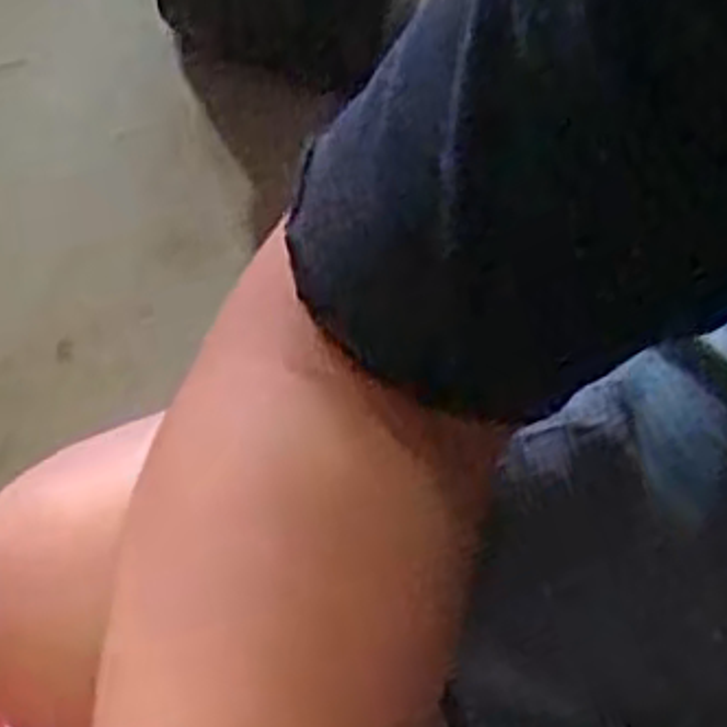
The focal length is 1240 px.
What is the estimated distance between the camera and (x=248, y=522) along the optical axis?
29.6cm

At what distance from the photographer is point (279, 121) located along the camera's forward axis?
3.289 feet

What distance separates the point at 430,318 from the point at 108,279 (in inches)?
26.25

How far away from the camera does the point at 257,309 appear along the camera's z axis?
323 millimetres

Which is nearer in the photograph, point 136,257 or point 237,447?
point 237,447

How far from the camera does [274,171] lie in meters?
0.997

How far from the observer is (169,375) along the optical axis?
1.000 metres

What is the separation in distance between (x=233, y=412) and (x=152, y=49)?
33.96 inches

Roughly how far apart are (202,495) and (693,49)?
0.155 m

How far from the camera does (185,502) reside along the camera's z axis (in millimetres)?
303

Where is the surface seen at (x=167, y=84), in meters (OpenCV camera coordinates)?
(-0.176, -0.253, 1.105)

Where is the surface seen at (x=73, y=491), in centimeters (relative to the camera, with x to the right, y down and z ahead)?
(-8.9, 4.0, 37.5)

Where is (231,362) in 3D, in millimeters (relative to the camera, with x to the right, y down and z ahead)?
(-34, 0, 320)

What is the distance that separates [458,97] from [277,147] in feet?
2.337

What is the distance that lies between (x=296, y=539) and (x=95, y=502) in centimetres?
9.3

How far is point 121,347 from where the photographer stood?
0.969 metres

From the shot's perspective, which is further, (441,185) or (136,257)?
(136,257)

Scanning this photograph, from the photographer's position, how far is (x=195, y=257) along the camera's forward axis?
977 mm

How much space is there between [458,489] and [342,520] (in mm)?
39

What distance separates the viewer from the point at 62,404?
0.957 meters
